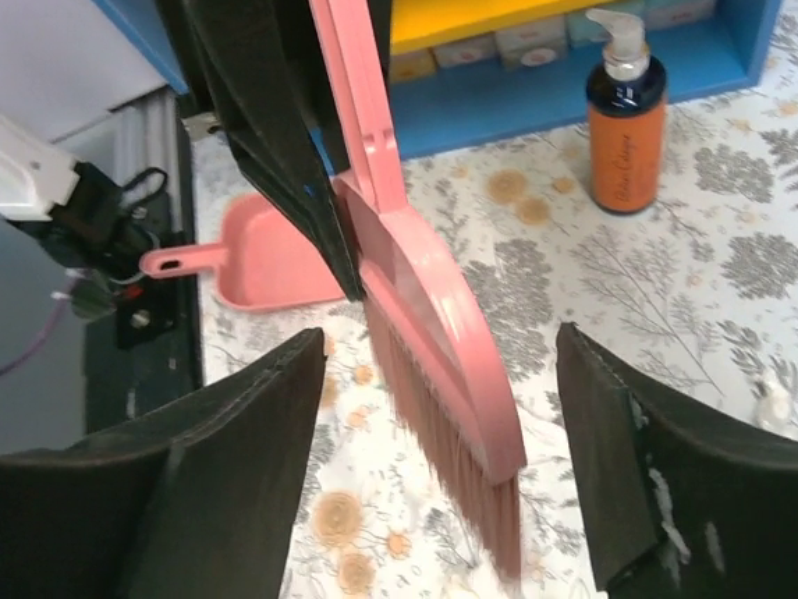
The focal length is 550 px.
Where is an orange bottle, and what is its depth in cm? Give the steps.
Pixel: (627, 87)
Endpoints: (588, 111), (665, 111)
Size in the image = 665 - 588 = 77 px
Real size: about 5.2 cm
Depth = focal length * real size / size in the image = 550 * 5.2 / 77 = 37.1 cm
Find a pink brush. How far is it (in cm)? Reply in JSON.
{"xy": [465, 438], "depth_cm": 14.4}
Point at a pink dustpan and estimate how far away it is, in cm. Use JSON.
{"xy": [268, 268], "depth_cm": 56.1}
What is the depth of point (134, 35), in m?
0.46
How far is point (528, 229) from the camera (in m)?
0.50
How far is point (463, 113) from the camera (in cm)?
57.3
